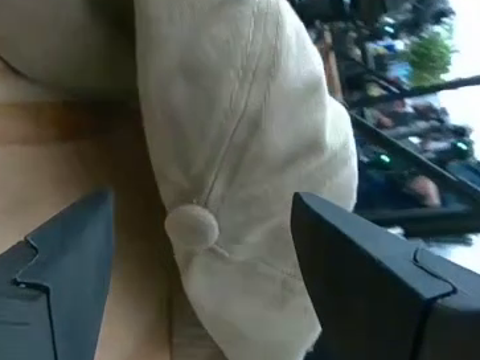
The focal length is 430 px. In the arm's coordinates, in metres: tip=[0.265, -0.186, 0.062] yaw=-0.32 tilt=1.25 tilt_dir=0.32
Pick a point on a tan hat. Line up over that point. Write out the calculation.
Tan hat: at (216, 20)
Where the gripper would land: (5, 219)
Gap right in the image ≈ 0.003 m
Gap up in the image ≈ 0.056 m
Image right, in the arm's axes = (cos(yaw), sin(yaw)) = (cos(-0.32), sin(-0.32)) = (0.949, -0.315)
Image up, in the arm's axes = (-sin(yaw), cos(yaw)) = (0.315, 0.949)
Move = gap right * image right + gap up * image up = 0.003 * (0.949, -0.315) + 0.056 * (0.315, 0.949) = (0.020, 0.052) m
New position = tip + move = (0.265, -0.186) + (0.020, 0.052) = (0.285, -0.134) m
Distance to move = sqrt(0.020^2 + 0.052^2) = 0.056 m
Lined up before the move (within 0.02 m)? 0.056 >= 0.02, so no
